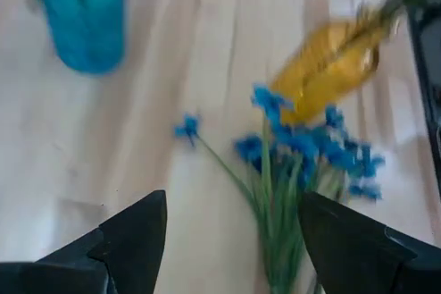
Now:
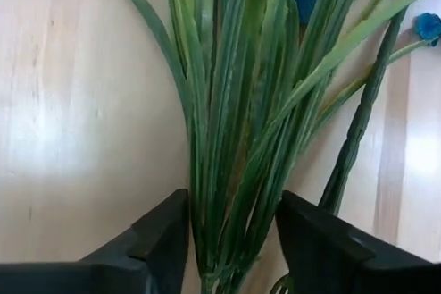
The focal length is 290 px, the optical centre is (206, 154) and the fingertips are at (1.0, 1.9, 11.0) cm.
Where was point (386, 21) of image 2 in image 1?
[335, 189]
